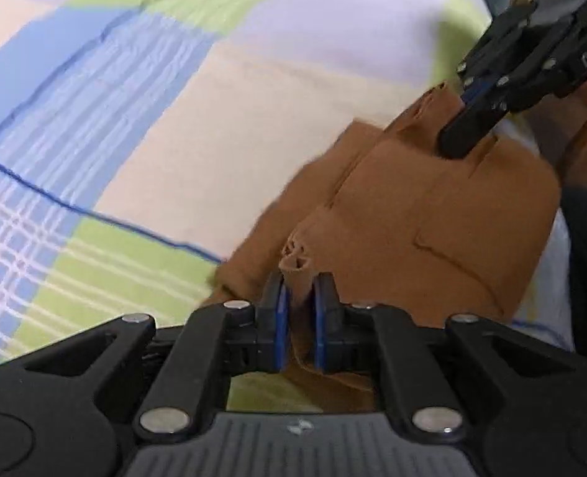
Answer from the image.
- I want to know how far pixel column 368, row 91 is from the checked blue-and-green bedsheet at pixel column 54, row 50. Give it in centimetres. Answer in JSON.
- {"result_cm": 20.8}
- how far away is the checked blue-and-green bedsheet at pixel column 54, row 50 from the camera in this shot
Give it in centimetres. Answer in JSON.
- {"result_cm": 25.3}
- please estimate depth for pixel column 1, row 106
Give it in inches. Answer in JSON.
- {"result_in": 8.5}
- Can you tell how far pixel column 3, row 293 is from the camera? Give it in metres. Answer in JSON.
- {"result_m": 0.160}
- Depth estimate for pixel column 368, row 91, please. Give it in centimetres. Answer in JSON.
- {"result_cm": 27.9}
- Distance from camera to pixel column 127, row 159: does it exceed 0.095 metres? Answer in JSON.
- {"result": true}
